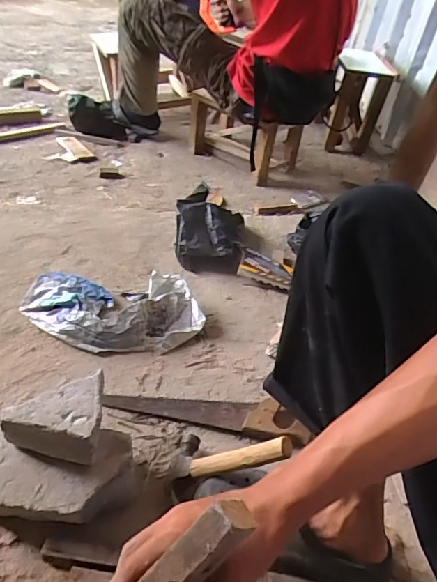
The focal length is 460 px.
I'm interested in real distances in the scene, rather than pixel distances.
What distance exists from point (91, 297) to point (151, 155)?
2.614 ft

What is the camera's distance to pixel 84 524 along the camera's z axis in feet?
2.097

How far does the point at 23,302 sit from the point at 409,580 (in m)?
0.827

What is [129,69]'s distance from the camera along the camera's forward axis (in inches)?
52.74

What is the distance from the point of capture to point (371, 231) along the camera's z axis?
38.6 centimetres

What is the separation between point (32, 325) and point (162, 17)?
33.86 inches

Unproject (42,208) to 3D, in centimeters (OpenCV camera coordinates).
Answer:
(-47.2, -22.1, 122.9)

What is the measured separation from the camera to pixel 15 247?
1087mm

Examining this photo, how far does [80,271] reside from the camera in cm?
104.7

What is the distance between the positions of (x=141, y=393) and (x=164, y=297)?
0.686ft

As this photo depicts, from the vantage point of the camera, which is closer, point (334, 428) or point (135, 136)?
point (334, 428)

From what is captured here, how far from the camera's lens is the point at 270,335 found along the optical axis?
97.1 cm

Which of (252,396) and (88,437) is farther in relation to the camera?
(252,396)

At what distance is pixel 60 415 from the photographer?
618 millimetres

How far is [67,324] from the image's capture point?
88.3 centimetres

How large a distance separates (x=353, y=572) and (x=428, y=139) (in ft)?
4.124

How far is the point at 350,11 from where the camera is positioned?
1357 millimetres

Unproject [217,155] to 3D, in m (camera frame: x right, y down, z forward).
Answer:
(-0.005, -0.489, 1.651)

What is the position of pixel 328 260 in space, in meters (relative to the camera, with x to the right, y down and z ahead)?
(0.094, -0.026, 0.392)

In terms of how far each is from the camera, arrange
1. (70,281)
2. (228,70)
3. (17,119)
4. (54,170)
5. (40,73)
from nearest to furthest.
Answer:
(70,281)
(228,70)
(54,170)
(17,119)
(40,73)

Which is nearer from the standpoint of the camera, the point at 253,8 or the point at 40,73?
the point at 253,8

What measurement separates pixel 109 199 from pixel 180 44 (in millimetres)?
474

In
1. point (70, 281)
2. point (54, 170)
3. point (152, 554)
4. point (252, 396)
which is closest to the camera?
point (152, 554)
